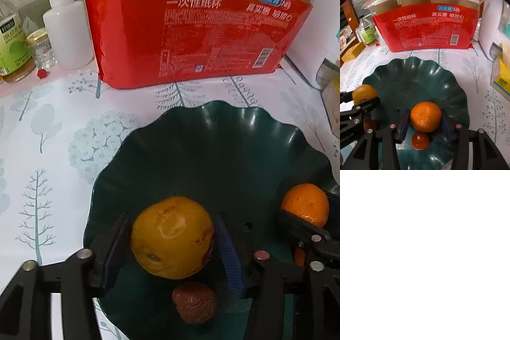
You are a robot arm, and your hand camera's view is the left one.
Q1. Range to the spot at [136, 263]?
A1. Somewhere near 12.6cm.

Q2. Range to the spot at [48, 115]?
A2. Somewhere near 20.3cm.

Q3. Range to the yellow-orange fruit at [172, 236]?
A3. Somewhere near 8.3cm.

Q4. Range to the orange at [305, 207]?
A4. Somewhere near 12.6cm.

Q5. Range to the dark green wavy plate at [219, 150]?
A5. Somewhere near 17.8cm.

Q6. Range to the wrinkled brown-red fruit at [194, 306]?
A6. Somewhere near 9.9cm.

